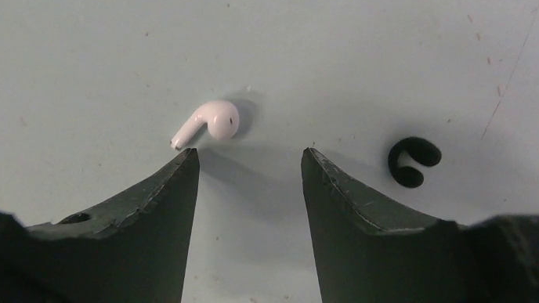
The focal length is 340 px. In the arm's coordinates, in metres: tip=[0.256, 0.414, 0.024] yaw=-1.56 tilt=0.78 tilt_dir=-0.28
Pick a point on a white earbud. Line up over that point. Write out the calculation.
White earbud: pixel (217, 113)
Spot straight below the gripper: (244, 150)
Offset right in the image ≈ -0.013 m
Offset up in the image ≈ 0.018 m
Image right, in the arm's axes = (cos(yaw), sin(yaw)) = (cos(-1.56), sin(-1.56)) = (0.011, -1.000)
Image up, in the arm's axes = (-sin(yaw), cos(yaw)) = (1.000, 0.011)
Move = offset right * image right + offset up * image up = -0.013 * (0.011, -1.000) + 0.018 * (1.000, 0.011) = (0.018, 0.013) m
Goal = tip + move = (0.256, 0.414) + (0.018, 0.013) = (0.274, 0.427) m
Length of the move = sqrt(0.018^2 + 0.013^2) = 0.022 m
Lined up already (within 0.02 m)? 0.022 >= 0.02, so no
